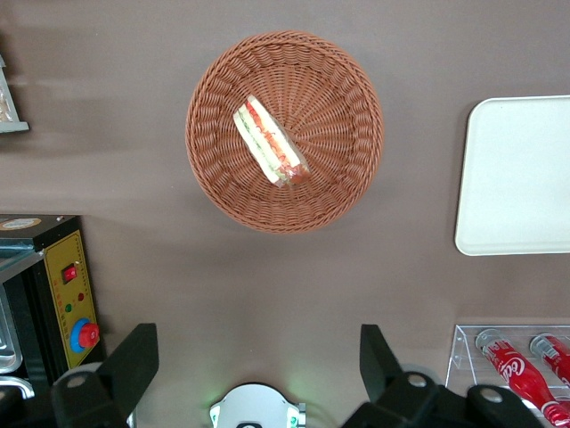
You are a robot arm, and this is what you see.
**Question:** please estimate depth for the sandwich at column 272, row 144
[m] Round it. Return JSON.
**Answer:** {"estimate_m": 0.47}

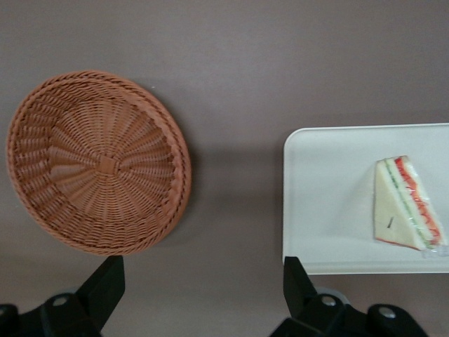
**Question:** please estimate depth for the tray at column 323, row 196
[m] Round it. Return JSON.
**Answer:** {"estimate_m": 0.46}

